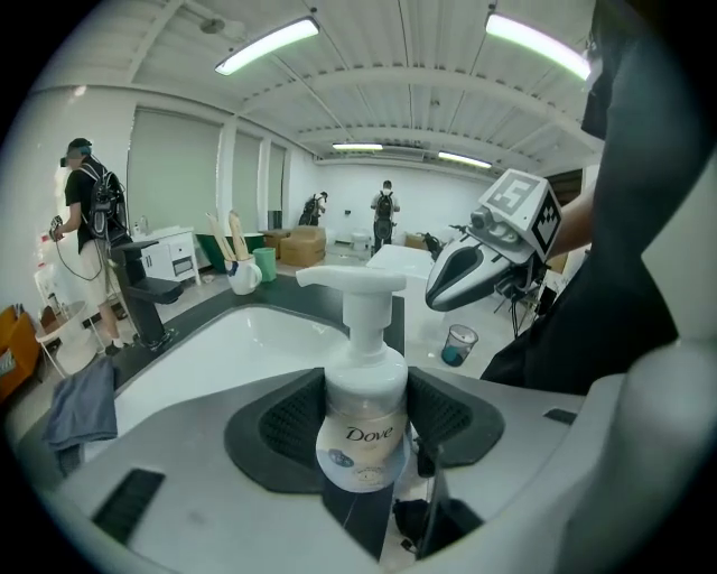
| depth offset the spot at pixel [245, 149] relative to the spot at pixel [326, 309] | 2.00m. |
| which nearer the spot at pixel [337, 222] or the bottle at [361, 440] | The bottle at [361, 440]. |
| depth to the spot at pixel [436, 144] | 2.84m. |
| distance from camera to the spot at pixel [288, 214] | 3.96m. |
